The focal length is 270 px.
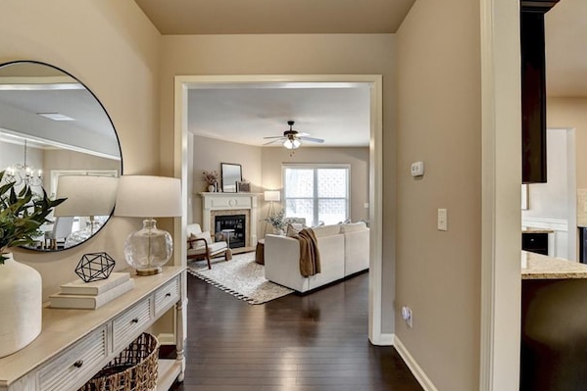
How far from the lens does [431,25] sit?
1.74 metres

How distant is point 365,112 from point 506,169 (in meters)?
3.59

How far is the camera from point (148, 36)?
2.18 meters

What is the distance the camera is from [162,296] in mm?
1651

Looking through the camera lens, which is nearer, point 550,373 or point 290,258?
point 550,373

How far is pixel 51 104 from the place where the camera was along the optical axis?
4.42 ft

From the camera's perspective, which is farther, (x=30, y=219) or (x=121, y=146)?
(x=121, y=146)

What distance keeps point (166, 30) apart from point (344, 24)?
4.95 ft

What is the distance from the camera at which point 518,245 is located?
1.17 metres

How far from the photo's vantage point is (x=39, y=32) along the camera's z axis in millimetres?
1274

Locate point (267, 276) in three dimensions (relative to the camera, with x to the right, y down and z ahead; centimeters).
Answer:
(-41, 125, 412)

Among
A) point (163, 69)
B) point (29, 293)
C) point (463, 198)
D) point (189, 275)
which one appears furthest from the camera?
point (189, 275)

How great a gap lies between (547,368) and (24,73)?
9.41ft

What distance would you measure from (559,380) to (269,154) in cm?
683

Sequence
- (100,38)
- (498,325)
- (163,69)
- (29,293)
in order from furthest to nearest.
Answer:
(163,69)
(100,38)
(498,325)
(29,293)

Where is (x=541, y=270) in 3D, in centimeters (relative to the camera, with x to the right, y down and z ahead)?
(124, 38, 134)

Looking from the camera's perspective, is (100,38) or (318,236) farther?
(318,236)

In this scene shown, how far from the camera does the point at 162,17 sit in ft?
7.01

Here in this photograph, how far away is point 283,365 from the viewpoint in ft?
6.81

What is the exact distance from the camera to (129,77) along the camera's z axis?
6.38 ft

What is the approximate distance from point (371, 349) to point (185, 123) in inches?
101

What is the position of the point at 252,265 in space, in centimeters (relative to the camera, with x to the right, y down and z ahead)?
(-79, 134, 516)

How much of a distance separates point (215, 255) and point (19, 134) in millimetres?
4282
